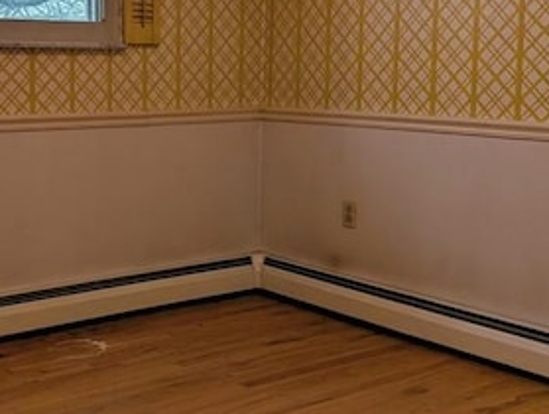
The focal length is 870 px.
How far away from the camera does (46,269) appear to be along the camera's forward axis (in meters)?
3.21

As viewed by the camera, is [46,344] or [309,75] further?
[309,75]

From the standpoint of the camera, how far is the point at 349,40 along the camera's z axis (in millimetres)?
3498

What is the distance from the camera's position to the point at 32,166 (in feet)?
10.2

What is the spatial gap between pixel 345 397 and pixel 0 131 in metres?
1.47

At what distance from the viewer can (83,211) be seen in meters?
3.29

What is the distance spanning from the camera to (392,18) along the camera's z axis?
3330 millimetres

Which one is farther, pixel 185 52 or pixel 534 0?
pixel 185 52

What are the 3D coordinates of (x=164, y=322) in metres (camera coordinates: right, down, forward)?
(-0.43, 0.44, 3.36)

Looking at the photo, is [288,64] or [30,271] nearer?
[30,271]

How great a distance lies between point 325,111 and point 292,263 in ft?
2.20

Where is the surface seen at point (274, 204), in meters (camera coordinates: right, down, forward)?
(-0.01, -0.01, 3.86)

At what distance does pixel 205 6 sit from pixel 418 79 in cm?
93

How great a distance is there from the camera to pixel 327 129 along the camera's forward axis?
3611 mm

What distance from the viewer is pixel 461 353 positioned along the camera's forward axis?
311cm

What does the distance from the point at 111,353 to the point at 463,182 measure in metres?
1.35

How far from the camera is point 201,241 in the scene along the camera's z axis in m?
3.72

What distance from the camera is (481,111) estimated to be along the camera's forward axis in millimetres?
3086

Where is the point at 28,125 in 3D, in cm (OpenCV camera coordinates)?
(-89, -30, 306)

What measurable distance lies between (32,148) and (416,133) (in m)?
1.41

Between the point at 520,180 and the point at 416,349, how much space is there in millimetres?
679
